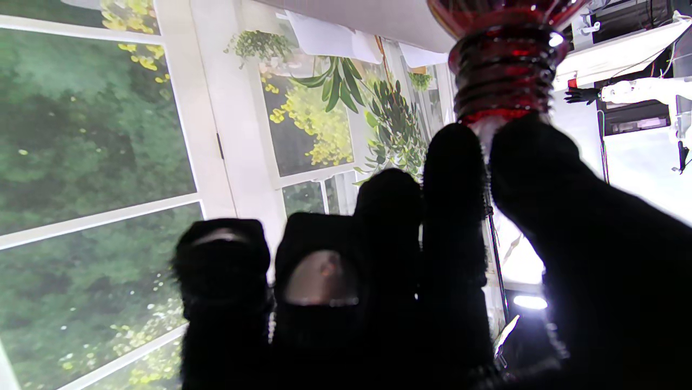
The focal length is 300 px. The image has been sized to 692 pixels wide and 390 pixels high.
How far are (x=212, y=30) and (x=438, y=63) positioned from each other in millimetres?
919

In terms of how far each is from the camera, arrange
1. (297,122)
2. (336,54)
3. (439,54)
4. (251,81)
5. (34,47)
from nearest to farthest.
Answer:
(34,47) < (251,81) < (297,122) < (336,54) < (439,54)

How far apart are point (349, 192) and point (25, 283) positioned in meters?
0.491

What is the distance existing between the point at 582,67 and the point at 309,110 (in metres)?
1.977

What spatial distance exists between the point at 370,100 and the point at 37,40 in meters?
0.558

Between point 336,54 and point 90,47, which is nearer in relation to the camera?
point 90,47

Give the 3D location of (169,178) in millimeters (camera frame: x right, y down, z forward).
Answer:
(-242, -19, 386)

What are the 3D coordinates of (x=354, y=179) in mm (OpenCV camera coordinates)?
(2, -29, 662)

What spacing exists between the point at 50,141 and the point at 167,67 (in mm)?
156

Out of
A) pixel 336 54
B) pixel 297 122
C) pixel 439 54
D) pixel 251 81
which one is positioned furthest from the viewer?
pixel 439 54

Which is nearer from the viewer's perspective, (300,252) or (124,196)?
(300,252)

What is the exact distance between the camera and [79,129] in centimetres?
32.1

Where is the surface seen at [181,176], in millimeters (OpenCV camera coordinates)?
(-233, -22, 397)

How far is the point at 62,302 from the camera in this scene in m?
0.307

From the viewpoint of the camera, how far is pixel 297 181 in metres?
0.549

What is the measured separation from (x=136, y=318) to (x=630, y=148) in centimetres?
363.0

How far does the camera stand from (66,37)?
1.030 ft

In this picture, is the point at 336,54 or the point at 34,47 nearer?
the point at 34,47

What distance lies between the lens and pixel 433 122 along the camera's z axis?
1.092m

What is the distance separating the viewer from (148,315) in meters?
0.368

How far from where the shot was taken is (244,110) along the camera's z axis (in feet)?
1.528

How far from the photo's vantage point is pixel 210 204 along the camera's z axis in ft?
1.393

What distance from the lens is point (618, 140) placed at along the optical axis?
8.835 ft
